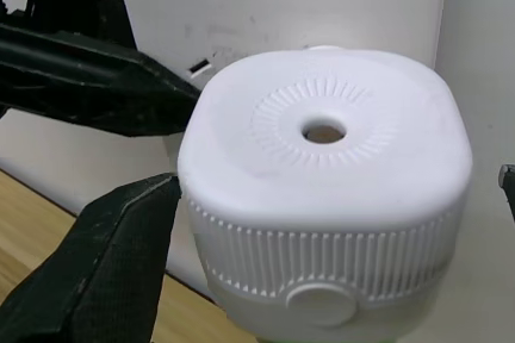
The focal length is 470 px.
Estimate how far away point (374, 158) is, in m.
0.089
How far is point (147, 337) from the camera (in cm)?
7.9
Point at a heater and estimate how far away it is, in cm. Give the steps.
Position in the image: (326, 187)
Edges: (180, 184), (454, 247)
Apparent size = √((454 − 180)² + (247 − 184)²) = 281 px
Actual size ≈ 5.5 cm
Distance from the camera = focal length × actual size ÷ apparent size = 470 × 5.5 ÷ 281 = 9.2 cm
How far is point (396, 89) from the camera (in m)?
0.105
